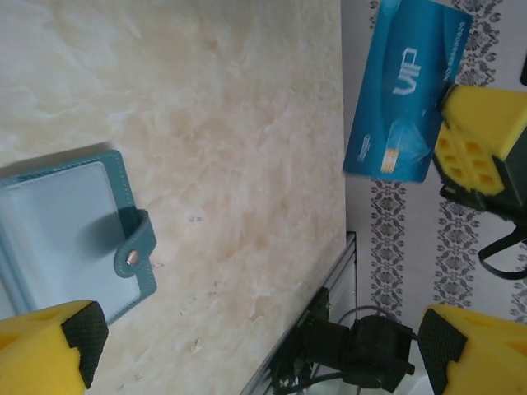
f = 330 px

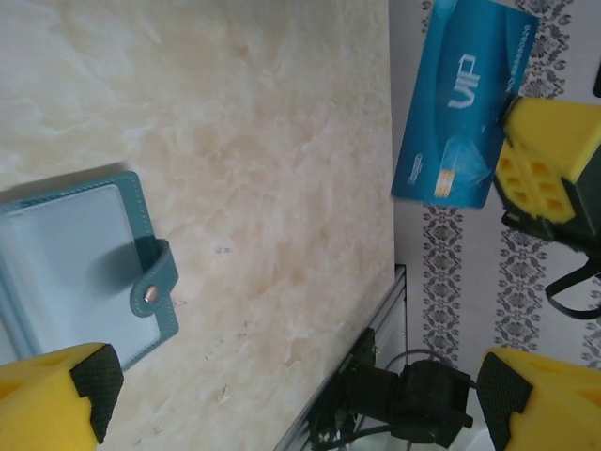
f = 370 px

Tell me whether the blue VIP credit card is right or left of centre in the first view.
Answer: Right.
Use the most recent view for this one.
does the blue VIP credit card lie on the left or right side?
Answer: Right.
